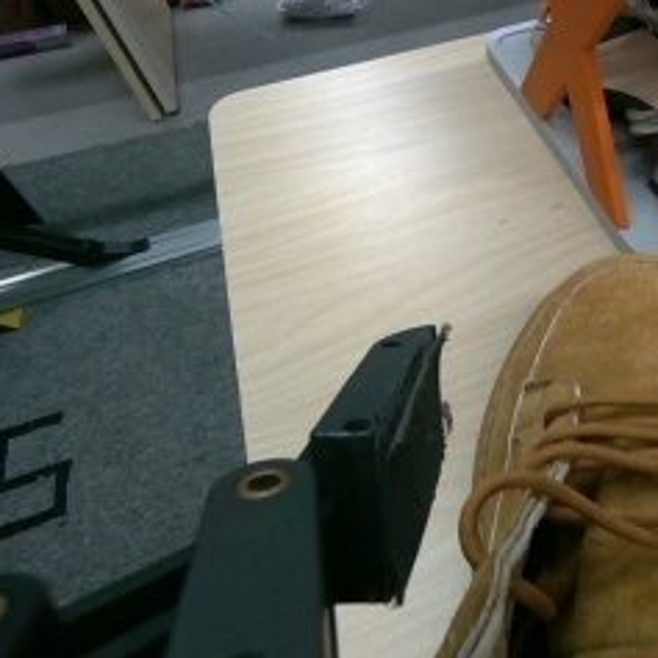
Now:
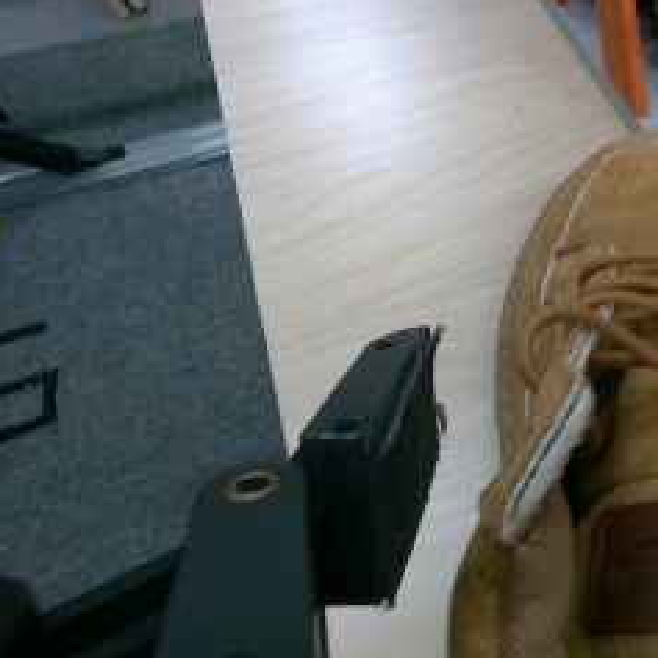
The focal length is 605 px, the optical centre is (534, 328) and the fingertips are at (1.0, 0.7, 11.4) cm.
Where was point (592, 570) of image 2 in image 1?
out of view
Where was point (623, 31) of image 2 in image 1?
[600, 152]
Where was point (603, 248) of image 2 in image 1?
[569, 387]
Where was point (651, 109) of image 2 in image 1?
[631, 221]
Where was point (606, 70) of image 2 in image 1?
[588, 184]
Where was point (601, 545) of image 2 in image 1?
out of view
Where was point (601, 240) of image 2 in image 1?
[567, 376]
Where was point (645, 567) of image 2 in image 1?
out of view
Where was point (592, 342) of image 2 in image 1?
[543, 507]
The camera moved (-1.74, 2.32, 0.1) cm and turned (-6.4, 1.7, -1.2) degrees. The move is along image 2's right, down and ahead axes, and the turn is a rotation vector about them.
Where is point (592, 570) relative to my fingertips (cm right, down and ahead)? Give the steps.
Same point in image 1: out of view, so can't triangulate
Depth by eye ≈ 14.6 cm
Right of the camera = (x - centre x) × depth / focal length = (592 - 534) × 14.6 / 605 = 1.4 cm
Down from the camera = (y - centre y) × depth / focal length = (570 - 328) × 14.6 / 605 = 5.8 cm
Offset = (right, down, depth) - fingertips = (1.4, 5.8, 14.6) - (1.0, 0.7, 11.4) = (0.4, 5.1, 3.2) cm
Between the fingers? no
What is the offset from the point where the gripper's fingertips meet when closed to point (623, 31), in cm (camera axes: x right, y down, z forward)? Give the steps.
Same point in image 1: (600, 152)
Lens distortion: small
With the camera's turn undone = (600, 152) rotated by (6.4, -1.7, 1.2) degrees = (589, 78)
Parallax in y = 78 - 31 = 47 px
Pixels from centre = 78 - 328 = -250 px
Depth = (focal length × move down - pixels from centre × move ahead) / parallax = (605 × 2.32 - (-250) × 0.1) / 47 = (1403.6 - (-25)) / 47 = 1428.6 / 47 = 30.4 cm
Right of the camera ≈ 4.5 cm
Down from the camera ≈ -15.1 cm
Offset = (right, down, depth) - fingertips = (4.5, -15.1, 30.4) - (1.0, 0.7, 11.4) = (3.5, -15.8, 19.0) cm
Between the fingers? no
